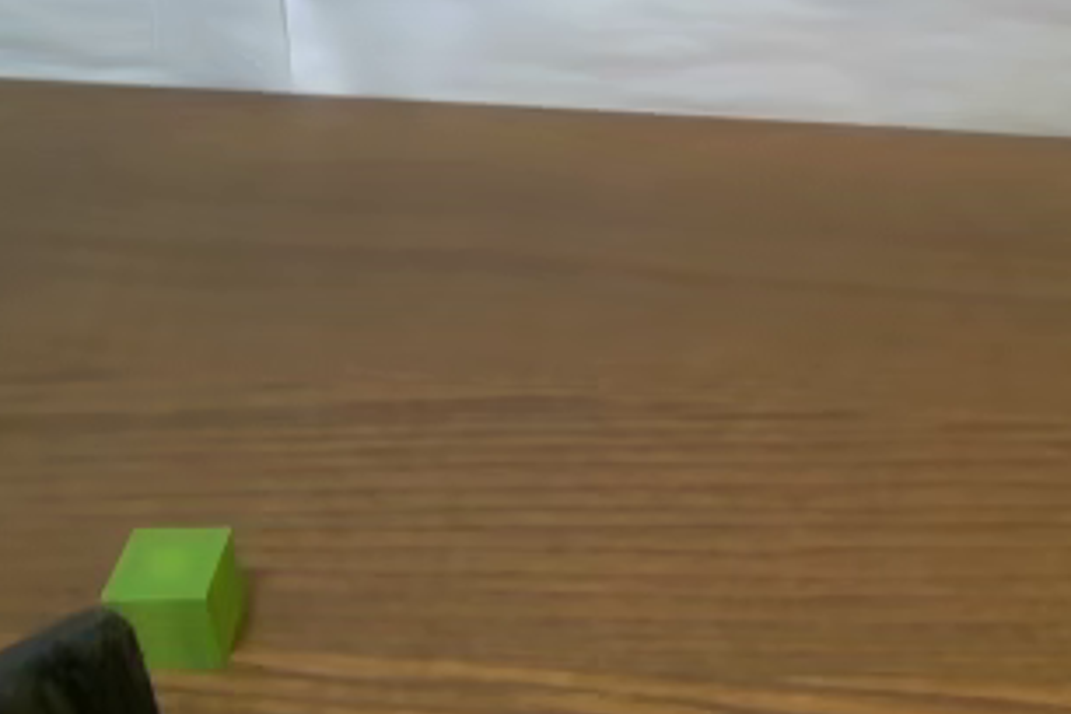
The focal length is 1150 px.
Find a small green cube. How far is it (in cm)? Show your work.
Position in the image: (176, 582)
Opposite edges: (103, 598), (243, 598)
Span in the image = 243 - 103 = 140 px
True span: about 3.4 cm
Depth = focal length * true span / span in the image = 1150 * 3.4 / 140 = 27.9 cm
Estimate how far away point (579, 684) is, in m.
0.306
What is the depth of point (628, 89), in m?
0.634
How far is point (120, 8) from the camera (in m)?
0.614
